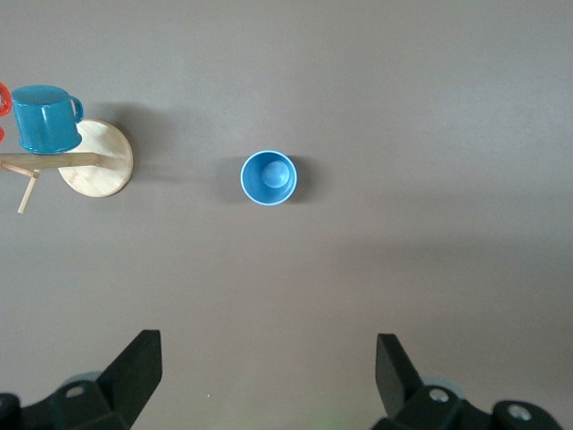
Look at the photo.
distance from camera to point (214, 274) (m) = 0.65
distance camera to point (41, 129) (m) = 0.47
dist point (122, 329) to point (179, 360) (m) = 0.12
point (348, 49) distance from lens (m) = 0.58
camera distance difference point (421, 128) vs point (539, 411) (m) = 0.50
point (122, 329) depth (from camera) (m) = 0.68
